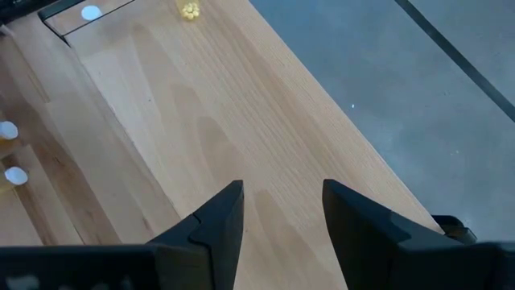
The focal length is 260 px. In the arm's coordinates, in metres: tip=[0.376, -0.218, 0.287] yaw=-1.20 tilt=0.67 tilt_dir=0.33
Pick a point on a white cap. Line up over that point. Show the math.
White cap: at (17, 176)
Where the gripper would land: (268, 210)
Offset right in the picture ≈ -0.352 m
Offset up in the picture ≈ 0.051 m
Picture right, in the arm's axes = (cos(yaw), sin(yaw)) = (cos(-1.20), sin(-1.20)) = (0.362, -0.932)
Picture up, in the arm's axes = (-sin(yaw), cos(yaw)) = (0.932, 0.362)
Move = offset right · picture right + offset up · picture up = -0.352 · (0.362, -0.932) + 0.051 · (0.932, 0.362) = (-0.080, 0.347) m
Goal = tip + move = (0.376, -0.218) + (-0.080, 0.347) = (0.296, 0.129) m
Distance to move = √((-0.080)² + 0.347²) = 0.356 m
Lined up already (within 0.02 m)? 0.356 ≥ 0.02, so no
